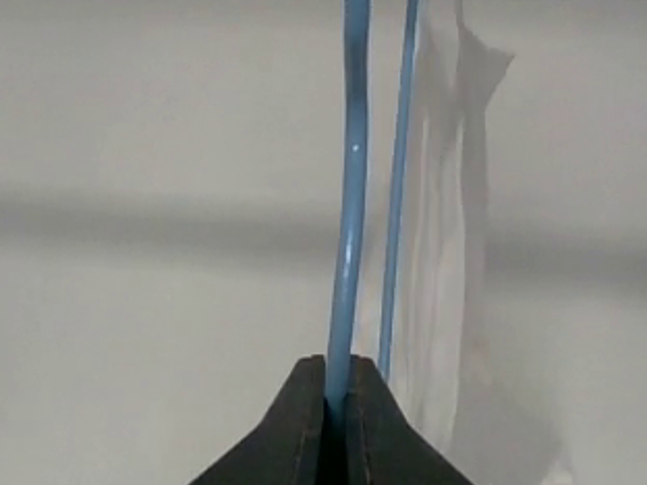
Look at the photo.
Please report the distance between the lens and the spot at pixel (307, 324). Use meters.
Answer: 0.601 m.
How far off is the spot at pixel (307, 324) from the spot at pixel (57, 173), in meters?
Answer: 0.261 m.
how far is the spot at pixel (531, 258) from the spot at pixel (293, 195) in real life
Use meters.
Answer: 0.192 m.
Checking: how far is the spot at pixel (451, 137) from the spot at pixel (5, 338), in meters?
Answer: 0.385 m.
Find the depth of the spot at pixel (531, 258). Use meters.
Answer: 0.599 m.
Depth to the spot at pixel (293, 195), please. Use meters.
Answer: 0.649 m.
Of the two, the spot at pixel (461, 297) and the spot at pixel (57, 173), which is closest to the camera?
Answer: The spot at pixel (461, 297).
